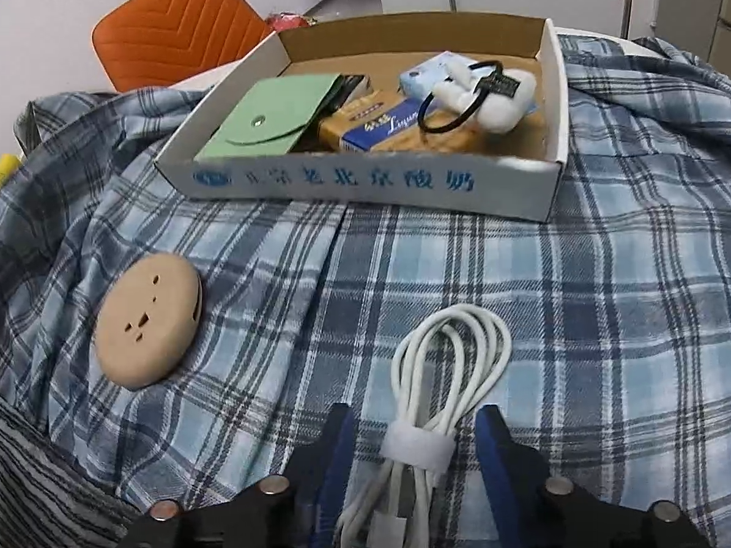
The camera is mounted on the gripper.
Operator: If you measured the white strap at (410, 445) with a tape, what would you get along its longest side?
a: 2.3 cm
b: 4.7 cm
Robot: a: 2.3 cm
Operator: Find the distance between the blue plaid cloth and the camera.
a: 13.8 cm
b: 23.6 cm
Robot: a: 13.8 cm
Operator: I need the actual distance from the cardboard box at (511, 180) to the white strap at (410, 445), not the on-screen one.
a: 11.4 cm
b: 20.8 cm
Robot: a: 11.4 cm
